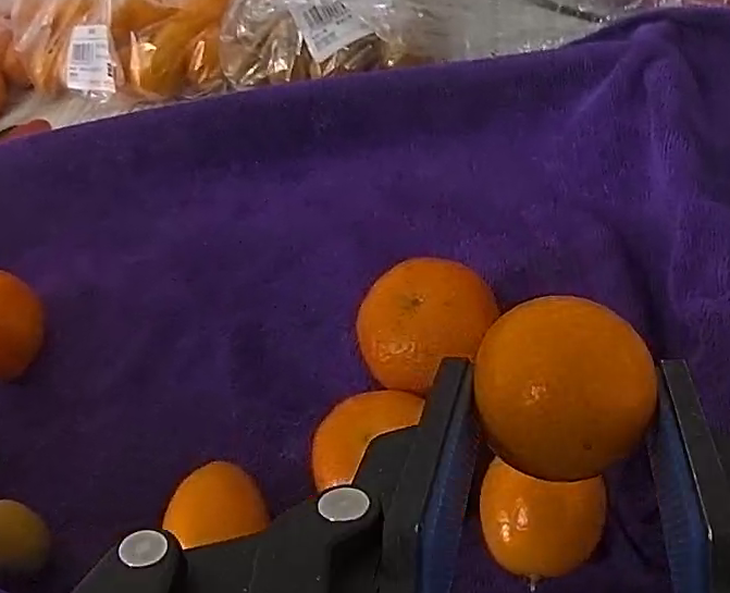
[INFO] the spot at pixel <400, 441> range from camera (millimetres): 99
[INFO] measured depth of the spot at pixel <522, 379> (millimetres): 103
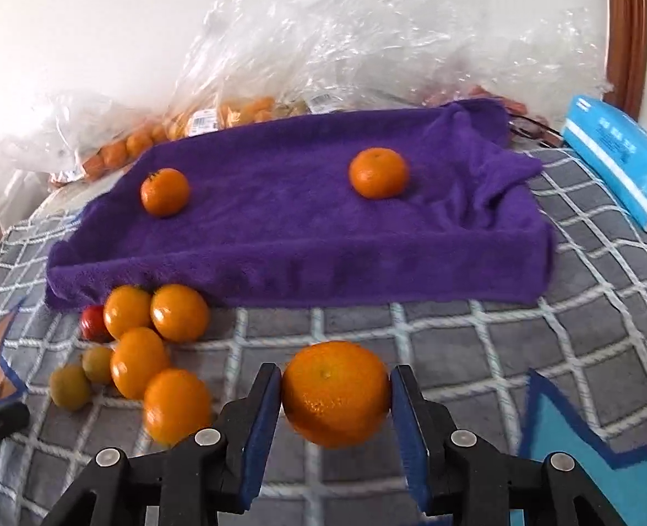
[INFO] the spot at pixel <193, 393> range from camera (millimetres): 129
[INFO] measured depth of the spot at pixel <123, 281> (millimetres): 181
